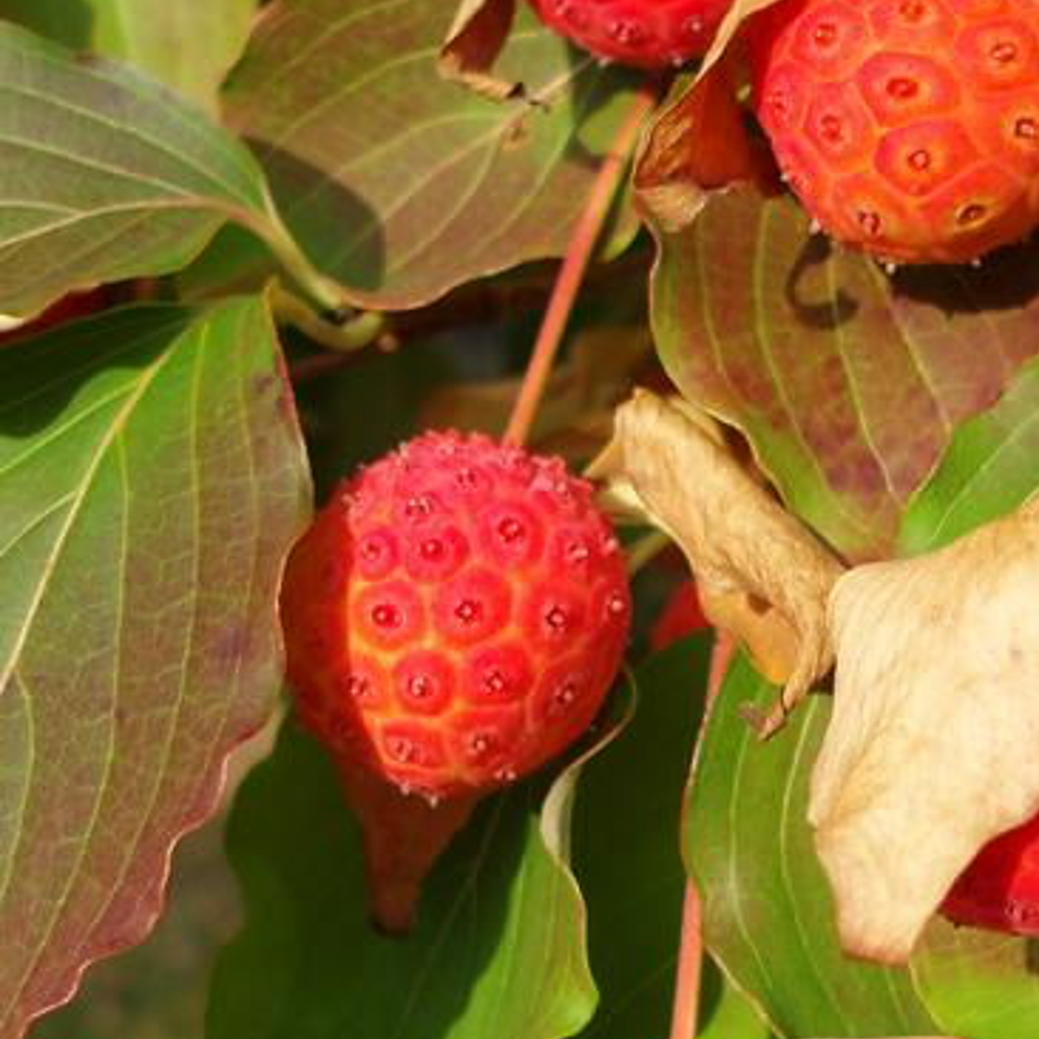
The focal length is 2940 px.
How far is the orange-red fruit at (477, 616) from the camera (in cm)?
20.5
